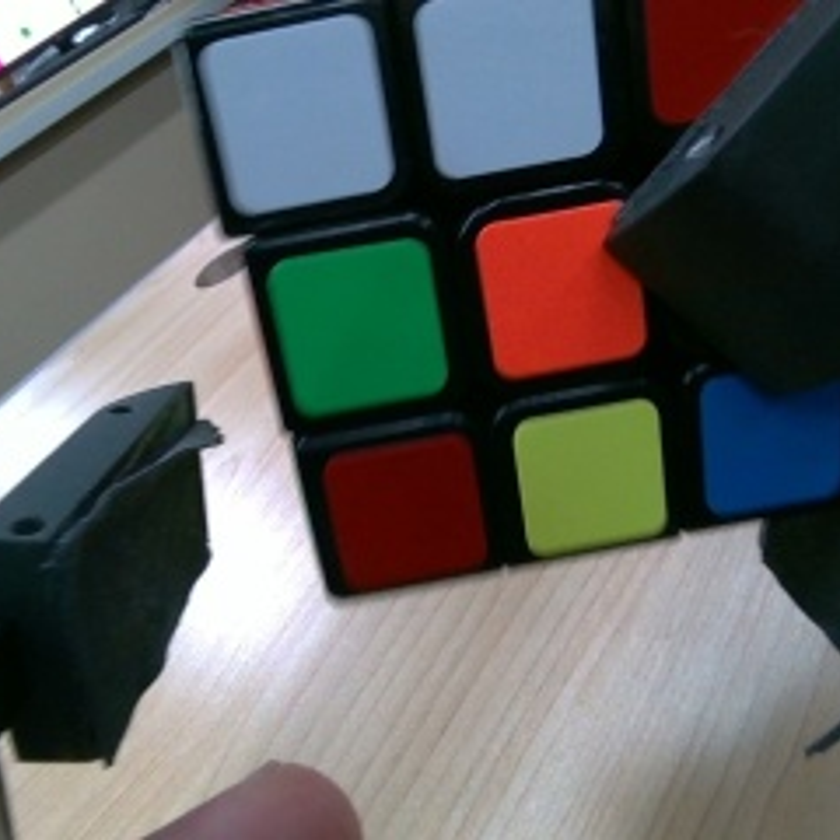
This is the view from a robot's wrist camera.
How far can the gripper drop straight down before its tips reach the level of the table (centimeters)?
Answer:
7.5 cm
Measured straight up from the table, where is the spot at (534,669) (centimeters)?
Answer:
0.0 cm
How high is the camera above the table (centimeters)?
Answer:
14.7 cm
